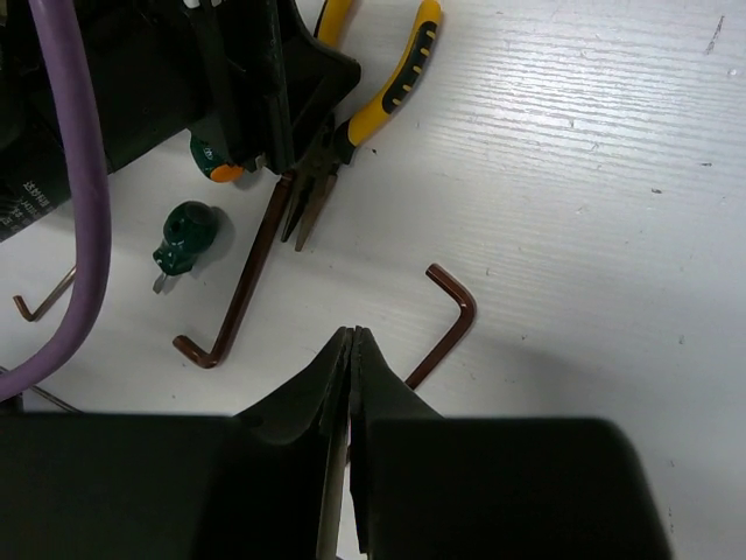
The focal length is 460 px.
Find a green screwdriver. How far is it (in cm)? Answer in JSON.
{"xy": [190, 228], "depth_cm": 31.3}
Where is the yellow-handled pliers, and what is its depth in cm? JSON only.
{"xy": [335, 145], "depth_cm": 27.2}
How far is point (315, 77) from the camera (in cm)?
22.9
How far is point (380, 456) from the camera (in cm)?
3.2
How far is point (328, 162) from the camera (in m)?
0.279
